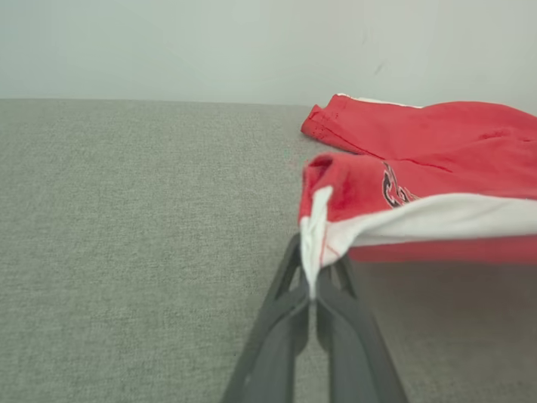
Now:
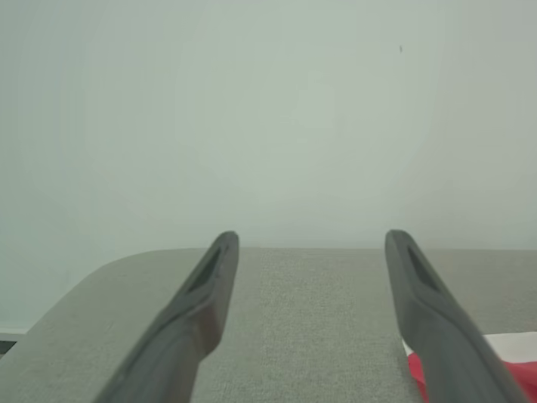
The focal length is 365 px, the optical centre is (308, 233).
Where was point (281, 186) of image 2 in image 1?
[108, 16]
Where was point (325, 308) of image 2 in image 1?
[140, 162]
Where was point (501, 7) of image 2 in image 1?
out of view
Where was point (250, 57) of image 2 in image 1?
out of view
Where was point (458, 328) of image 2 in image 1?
on the gripper
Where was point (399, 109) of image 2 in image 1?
out of view
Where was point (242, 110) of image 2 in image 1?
out of view
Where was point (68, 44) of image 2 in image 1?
out of view
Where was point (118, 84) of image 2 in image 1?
out of view
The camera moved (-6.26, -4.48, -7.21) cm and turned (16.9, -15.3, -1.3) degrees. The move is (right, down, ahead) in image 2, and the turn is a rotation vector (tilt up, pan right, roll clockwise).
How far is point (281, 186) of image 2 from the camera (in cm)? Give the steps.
In image 1: (108, 16)
Lens distortion: too large to triangulate
Depth by eye: about 60.2 cm
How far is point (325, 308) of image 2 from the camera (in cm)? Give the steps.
In image 1: (140, 162)
Lens distortion: small
Corrected for the turn = (140, 162) rotated by (-16.9, 15.3, 1.3) degrees = (250, 270)
Disparity in x = 250 - 325 = -75 px
Pixels from centre = 250 - 308 = -58 px
Depth = (focal length * move right - pixels from centre * move ahead) / disparity = (365 * (-6.26) - (-58) * (-7.21)) / (-75) = (-2284.9 - 418.18) / (-75) = -2703.08 / (-75) = 36.0 cm
